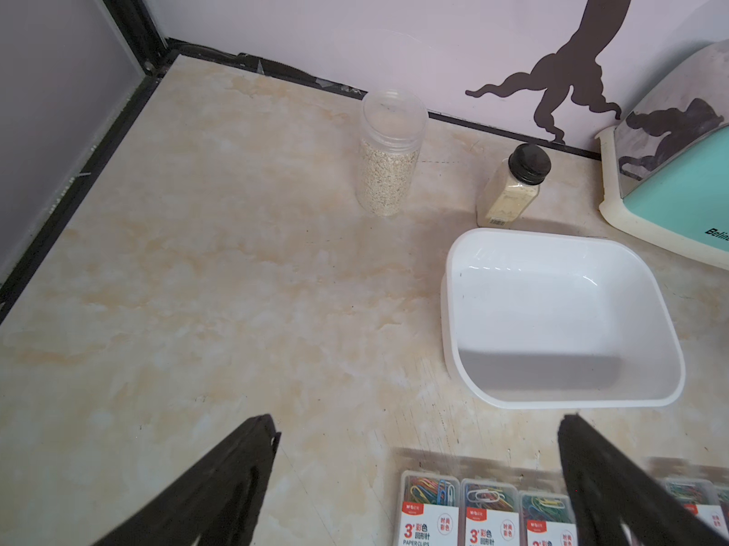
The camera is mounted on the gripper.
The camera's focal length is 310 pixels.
What's the lateral misalignment of the taller jar relative to the jaws? (in m) Number only. Count right as positive. -0.018
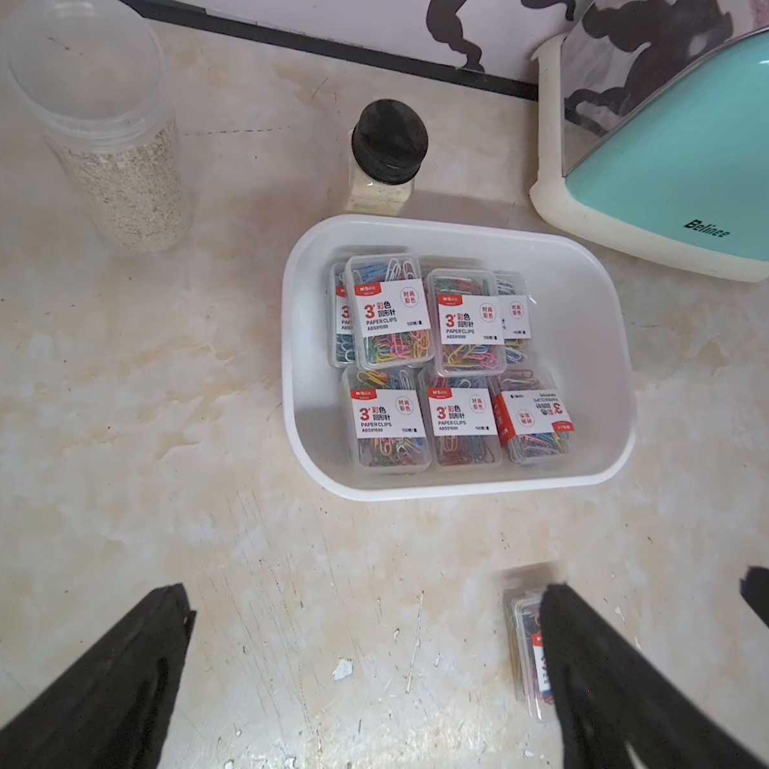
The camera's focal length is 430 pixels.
What's the lateral misalignment of the white storage box at [309, 372] relative to the jaws? (in m) Number only. Use signs: + is right. -0.031
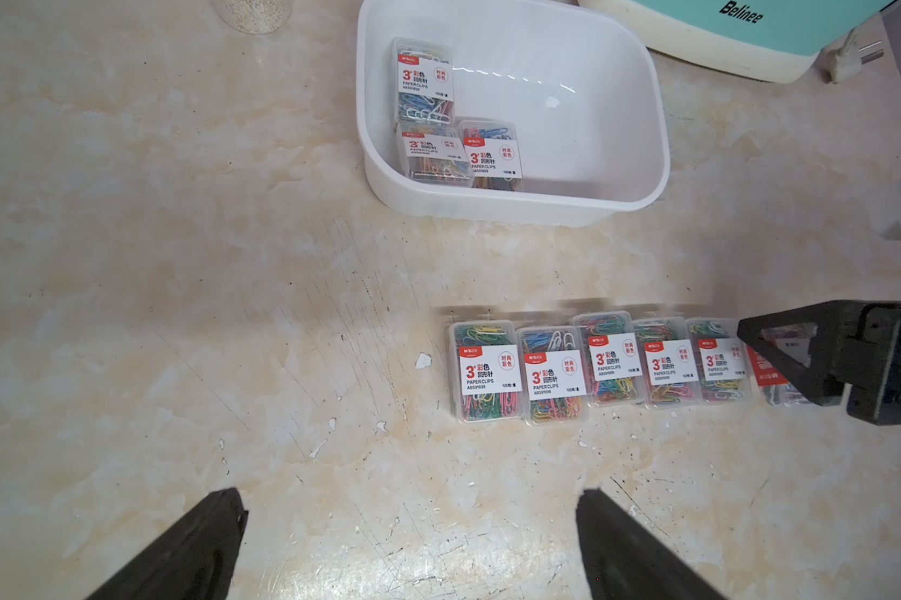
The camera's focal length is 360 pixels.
What's the lateral misalignment of the storage box at [495, 209] relative to the jaws? (in m) Number only. Count right as positive. 0.072
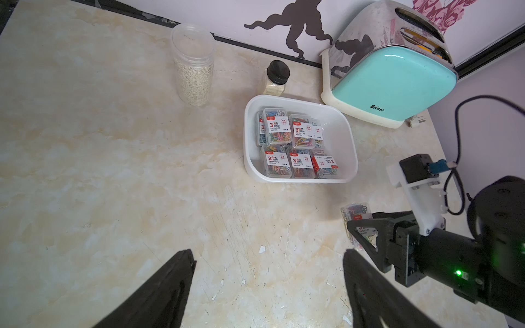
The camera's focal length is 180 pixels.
What's the lateral misalignment of the small black-capped bottle at [277, 76] relative to the jaws? (in m) Number only. Positive means right. 0.025
